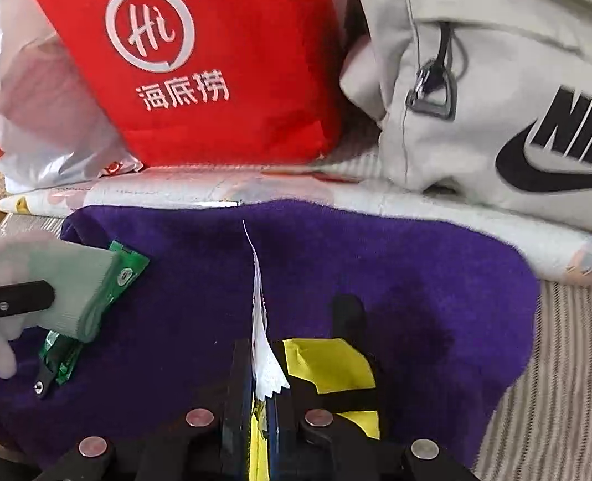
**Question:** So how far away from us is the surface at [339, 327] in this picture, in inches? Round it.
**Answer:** 8 in

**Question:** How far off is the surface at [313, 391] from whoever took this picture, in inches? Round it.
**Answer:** 4 in

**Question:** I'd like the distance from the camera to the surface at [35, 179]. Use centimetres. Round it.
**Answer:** 32 cm

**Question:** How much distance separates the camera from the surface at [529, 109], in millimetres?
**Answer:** 156 mm

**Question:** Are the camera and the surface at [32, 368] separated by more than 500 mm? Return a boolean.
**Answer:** false

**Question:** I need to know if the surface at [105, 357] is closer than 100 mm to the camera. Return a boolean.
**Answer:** false

